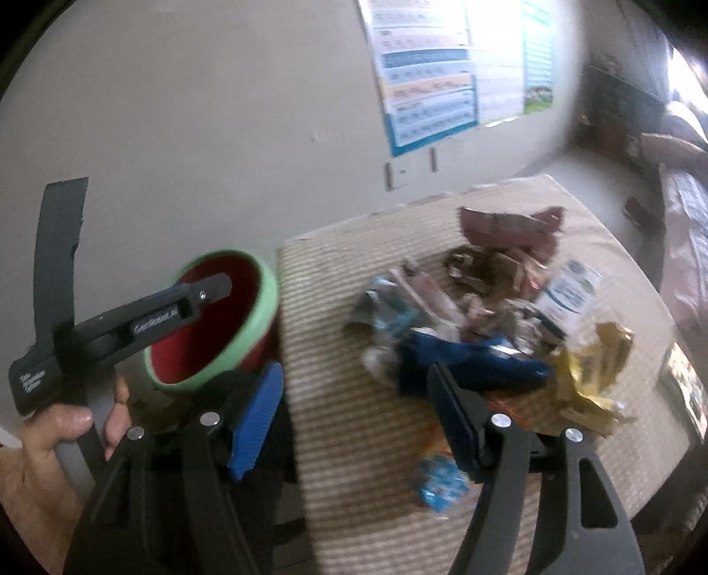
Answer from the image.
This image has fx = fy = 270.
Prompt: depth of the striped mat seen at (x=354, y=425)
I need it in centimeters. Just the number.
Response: 23.7

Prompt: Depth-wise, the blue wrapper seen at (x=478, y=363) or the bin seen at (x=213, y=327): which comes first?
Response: blue wrapper

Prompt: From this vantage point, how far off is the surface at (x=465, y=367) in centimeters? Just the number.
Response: 17.8

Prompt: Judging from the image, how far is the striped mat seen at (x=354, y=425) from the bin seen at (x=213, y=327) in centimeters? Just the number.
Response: 36.1

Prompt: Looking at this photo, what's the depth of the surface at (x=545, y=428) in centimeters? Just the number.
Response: 18.8

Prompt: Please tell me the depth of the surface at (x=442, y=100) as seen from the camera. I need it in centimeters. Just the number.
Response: 59.3

